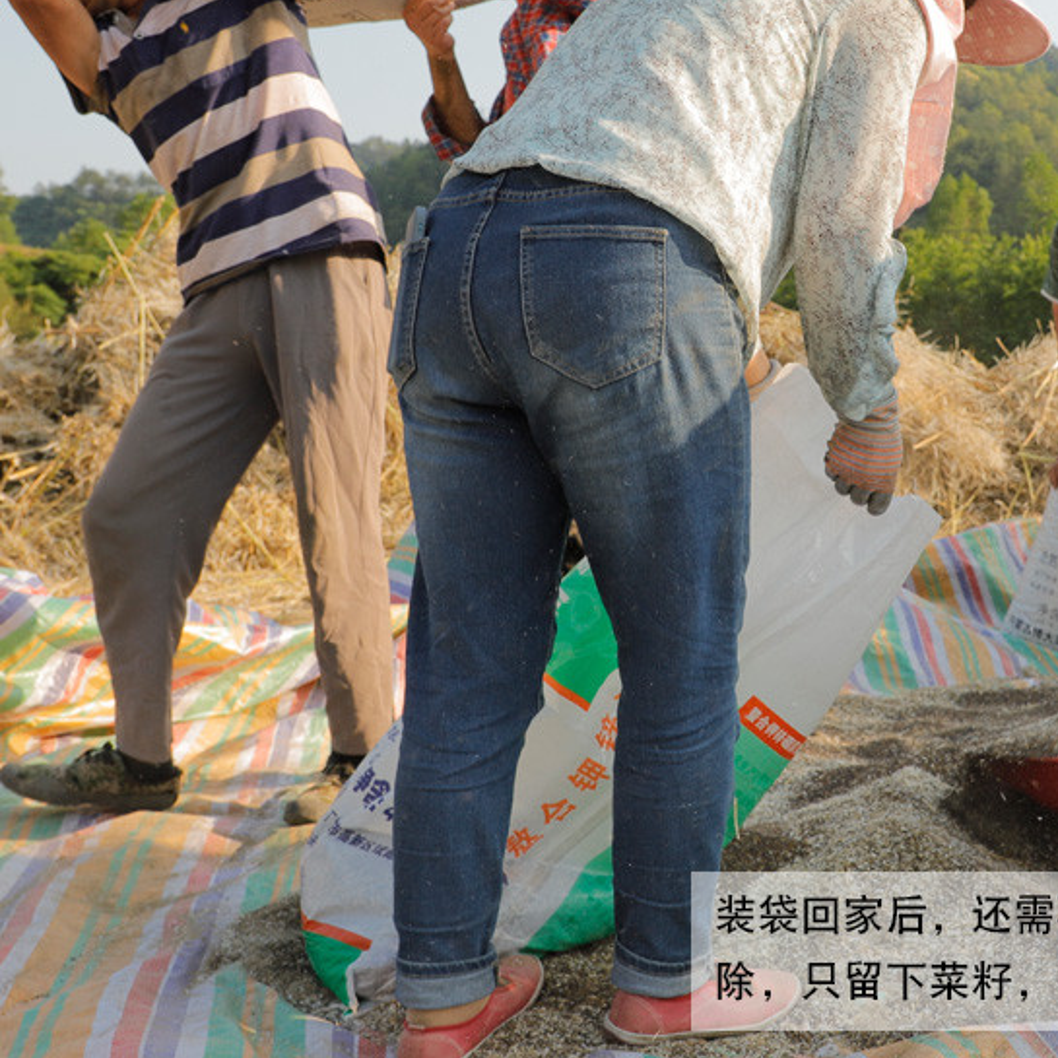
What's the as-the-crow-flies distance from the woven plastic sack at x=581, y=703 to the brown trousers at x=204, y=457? 73.2 cm.
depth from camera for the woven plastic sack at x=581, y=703 213.9 cm.
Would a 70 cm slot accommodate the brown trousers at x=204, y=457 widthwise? Yes.
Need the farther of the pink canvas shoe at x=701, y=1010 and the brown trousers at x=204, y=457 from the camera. The brown trousers.
